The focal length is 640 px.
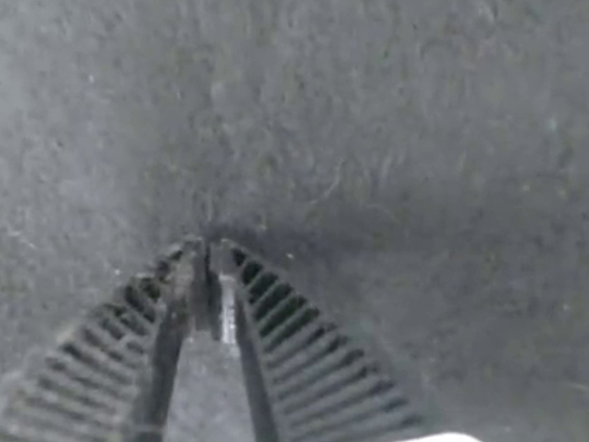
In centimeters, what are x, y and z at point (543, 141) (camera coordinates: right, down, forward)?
(4.4, -1.4, 11.8)

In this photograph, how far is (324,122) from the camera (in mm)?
117

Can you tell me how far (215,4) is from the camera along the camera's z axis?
0.111 meters

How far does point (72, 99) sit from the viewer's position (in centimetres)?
11.6

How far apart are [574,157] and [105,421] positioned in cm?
9.0

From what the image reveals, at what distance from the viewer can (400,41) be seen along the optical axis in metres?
0.113

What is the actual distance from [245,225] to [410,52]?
1.73 inches

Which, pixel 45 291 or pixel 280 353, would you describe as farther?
pixel 45 291

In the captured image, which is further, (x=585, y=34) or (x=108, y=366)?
(x=585, y=34)

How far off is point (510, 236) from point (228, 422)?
2.70 inches

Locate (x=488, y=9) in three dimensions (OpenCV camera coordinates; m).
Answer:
(0.033, -0.037, 0.112)

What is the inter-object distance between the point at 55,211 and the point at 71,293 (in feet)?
0.056

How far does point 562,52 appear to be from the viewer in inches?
4.48

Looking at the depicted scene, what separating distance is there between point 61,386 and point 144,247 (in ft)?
0.134

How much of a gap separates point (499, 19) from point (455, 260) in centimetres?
4.5

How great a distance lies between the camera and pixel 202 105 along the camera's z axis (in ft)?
0.382

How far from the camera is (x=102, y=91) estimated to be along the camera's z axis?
115 mm

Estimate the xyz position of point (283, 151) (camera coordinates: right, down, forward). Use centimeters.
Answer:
(-0.2, -1.3, 11.9)

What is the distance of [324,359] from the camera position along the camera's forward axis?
9.4cm

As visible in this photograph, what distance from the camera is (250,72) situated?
11.5 cm
